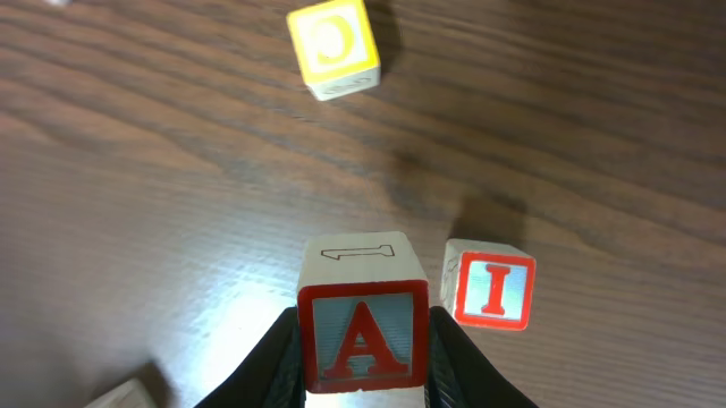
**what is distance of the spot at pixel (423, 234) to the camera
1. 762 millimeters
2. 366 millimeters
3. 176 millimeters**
3.

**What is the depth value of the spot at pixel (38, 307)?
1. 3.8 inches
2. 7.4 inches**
2.

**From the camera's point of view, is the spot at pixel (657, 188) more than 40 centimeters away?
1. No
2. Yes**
1.

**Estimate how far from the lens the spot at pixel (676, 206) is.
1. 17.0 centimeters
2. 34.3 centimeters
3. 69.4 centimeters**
1.

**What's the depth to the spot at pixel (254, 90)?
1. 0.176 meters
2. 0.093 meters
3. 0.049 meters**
1.

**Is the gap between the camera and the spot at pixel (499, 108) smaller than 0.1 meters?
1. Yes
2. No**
2.

